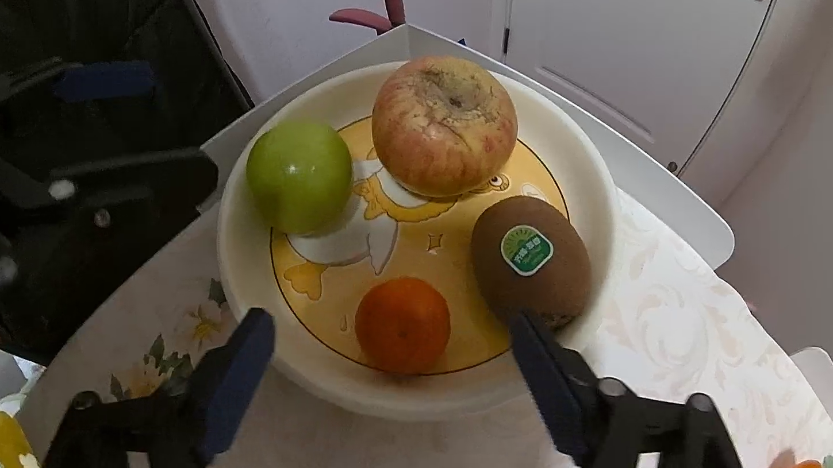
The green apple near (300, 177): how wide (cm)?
about 5.3cm
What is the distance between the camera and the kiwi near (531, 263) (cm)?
about 12.7cm
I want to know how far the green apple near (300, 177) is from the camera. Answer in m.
about 0.155m
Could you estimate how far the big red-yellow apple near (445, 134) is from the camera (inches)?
about 5.5in
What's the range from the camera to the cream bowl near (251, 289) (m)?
about 0.151m
